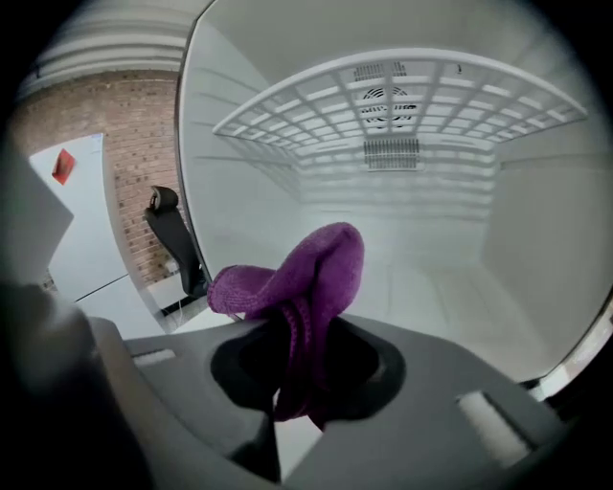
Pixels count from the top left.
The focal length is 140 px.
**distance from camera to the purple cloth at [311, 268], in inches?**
about 3.6 inches

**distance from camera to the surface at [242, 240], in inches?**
about 6.8 inches

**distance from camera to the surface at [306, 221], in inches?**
about 11.8 inches

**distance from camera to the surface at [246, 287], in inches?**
about 3.3 inches

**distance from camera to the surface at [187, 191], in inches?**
about 4.4 inches

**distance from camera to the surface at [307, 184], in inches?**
about 10.8 inches

